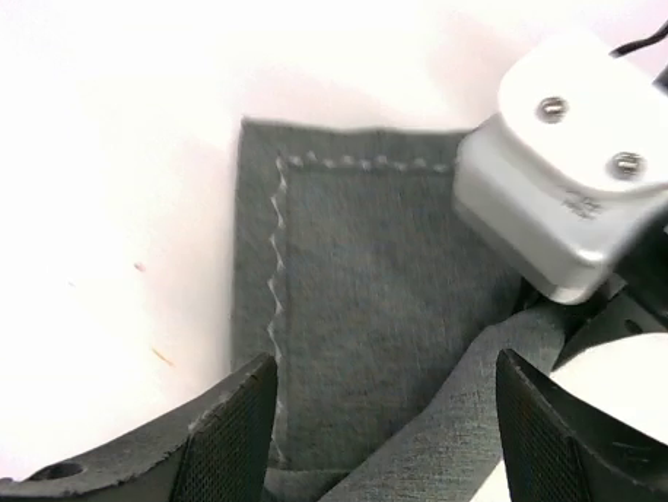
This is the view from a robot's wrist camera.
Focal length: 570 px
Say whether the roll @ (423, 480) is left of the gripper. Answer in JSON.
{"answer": false}
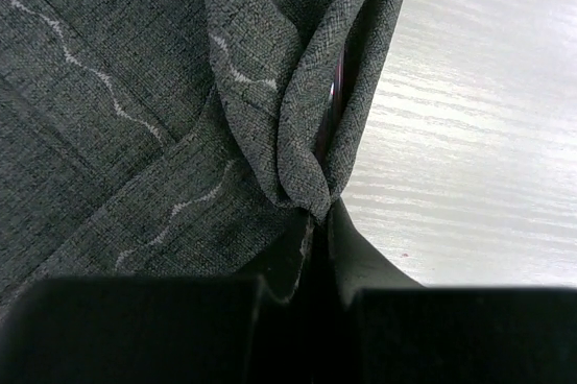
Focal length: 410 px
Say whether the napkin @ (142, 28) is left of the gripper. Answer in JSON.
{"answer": true}
